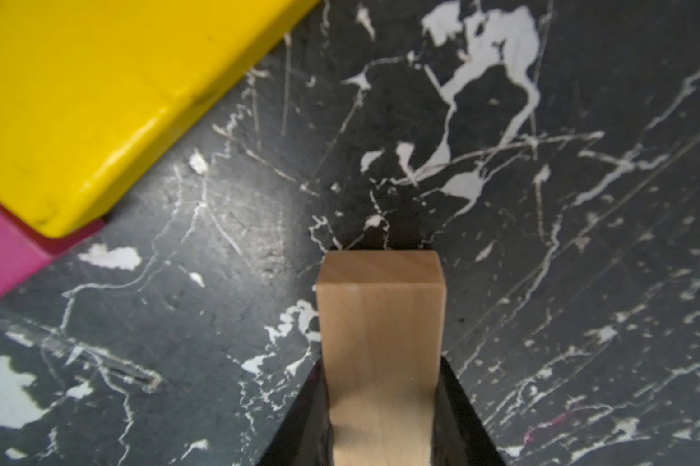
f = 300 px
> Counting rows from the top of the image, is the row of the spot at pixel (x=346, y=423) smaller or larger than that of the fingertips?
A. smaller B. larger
B
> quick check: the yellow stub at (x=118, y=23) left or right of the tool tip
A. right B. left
B
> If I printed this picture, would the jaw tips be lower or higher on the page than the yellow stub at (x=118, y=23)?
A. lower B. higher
A
